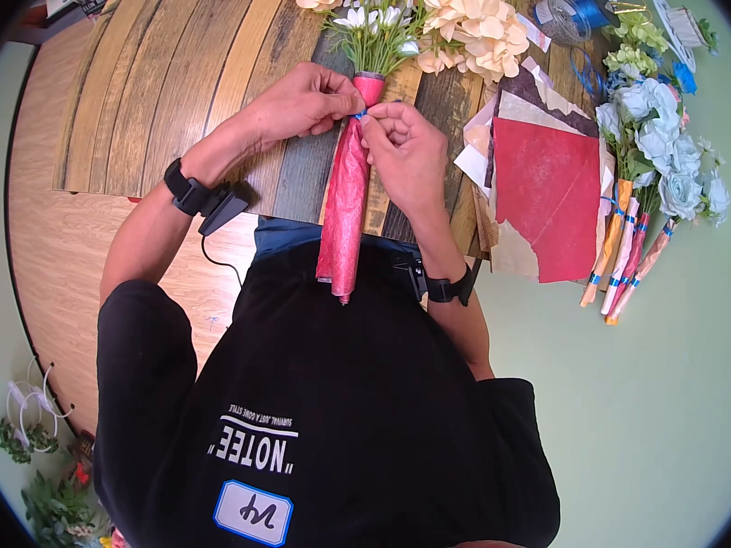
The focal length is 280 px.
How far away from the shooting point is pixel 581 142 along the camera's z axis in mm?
332

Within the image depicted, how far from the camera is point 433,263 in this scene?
0.312m

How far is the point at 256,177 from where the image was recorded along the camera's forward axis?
298mm

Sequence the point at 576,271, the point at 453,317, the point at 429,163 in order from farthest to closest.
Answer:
the point at 576,271 > the point at 453,317 > the point at 429,163

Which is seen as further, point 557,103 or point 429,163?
point 557,103

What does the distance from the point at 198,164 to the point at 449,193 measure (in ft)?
0.960

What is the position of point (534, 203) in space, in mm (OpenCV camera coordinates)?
(252, -105, 358)

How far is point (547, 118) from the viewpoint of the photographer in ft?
1.034

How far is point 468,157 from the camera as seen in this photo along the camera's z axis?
0.322 m

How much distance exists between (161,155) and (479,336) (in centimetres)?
47.8

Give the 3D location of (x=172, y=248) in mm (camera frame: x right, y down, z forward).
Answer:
(-206, -26, 249)

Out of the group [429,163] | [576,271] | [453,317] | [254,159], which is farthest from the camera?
[576,271]

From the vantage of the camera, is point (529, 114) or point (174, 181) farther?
point (529, 114)

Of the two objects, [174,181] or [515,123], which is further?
[515,123]

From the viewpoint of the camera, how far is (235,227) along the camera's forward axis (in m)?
0.953

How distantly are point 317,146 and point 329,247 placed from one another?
123 mm

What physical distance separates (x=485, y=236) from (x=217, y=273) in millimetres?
1009

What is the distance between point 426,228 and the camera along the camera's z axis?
0.927 feet

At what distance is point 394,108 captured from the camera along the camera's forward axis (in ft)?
0.810

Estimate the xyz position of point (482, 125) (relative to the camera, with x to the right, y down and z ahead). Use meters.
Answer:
(0.151, -0.193, 0.309)

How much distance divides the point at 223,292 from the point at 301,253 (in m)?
0.756

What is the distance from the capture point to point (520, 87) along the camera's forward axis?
0.287m

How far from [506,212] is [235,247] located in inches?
37.48
